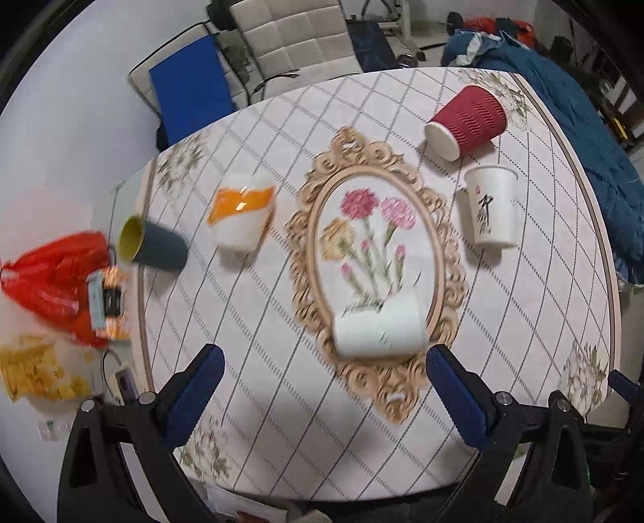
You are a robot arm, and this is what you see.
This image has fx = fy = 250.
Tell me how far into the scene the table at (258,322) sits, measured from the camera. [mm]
I'd estimate 320 millimeters.
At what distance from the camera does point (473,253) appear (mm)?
That's 274 millimeters.
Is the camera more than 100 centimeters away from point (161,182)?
nope
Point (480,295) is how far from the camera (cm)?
It's 26.4 centimeters away.
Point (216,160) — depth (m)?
Depth: 0.385 meters.
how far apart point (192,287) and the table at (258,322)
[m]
Around 0.132 meters, point to point.
